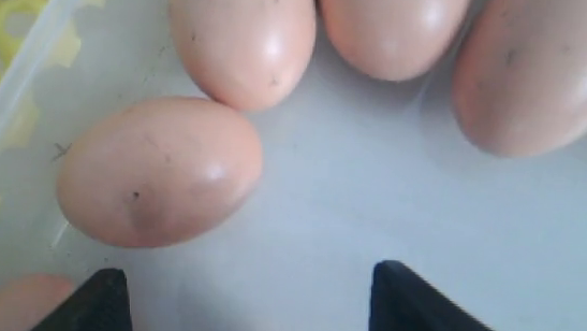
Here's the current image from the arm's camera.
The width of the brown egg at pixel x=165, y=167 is 38 mm.
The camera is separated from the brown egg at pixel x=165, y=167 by 134 mm.
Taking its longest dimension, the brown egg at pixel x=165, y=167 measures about 57 mm.
